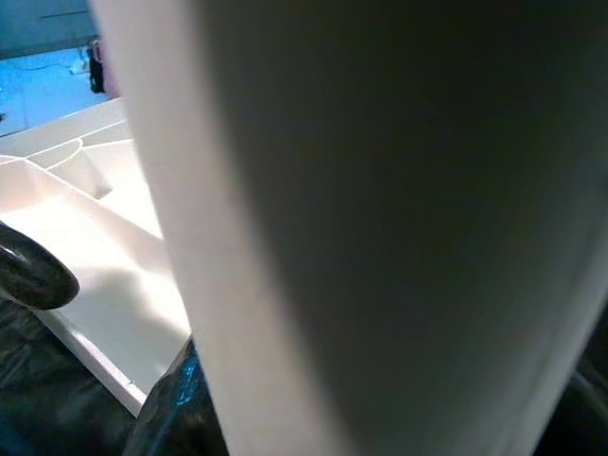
Tell me the distance from the camera to the point at [176, 403].
1: 5.7 inches
2: 2.4 inches
3: 8.7 inches
4: 3.7 inches
=> 2: 2.4 inches
What distance is the point at [217, 428] from the camera at?
1: 1.2 inches
2: 2.4 inches
=> 2: 2.4 inches
How far does the camera sit from the point at [546, 57]?
1: 1.6 inches
2: 0.9 inches
=> 1: 1.6 inches
Any idea how far the point at [176, 403] is from the point at [547, 173]?
1: 2.2 inches
2: 4.2 inches
=> 1: 2.2 inches
How far into the scene is the point at [482, 364], counting from the camera?
1: 1.0 inches
2: 2.2 inches
=> 2: 2.2 inches
Work out how far the point at [325, 256] is from the camera's viewpoint.
1: 3.4 inches
2: 1.9 inches
3: 1.0 inches
4: 6.2 inches
=> 2: 1.9 inches
Please compute the straight-line distance between the point at [479, 266] and the point at [217, 428].
1: 2.7 inches
2: 1.7 inches
=> 2: 1.7 inches
If I'm looking through this camera, how far away is the point at [547, 173]?
1: 1.9 inches
2: 1.1 inches
=> 1: 1.9 inches
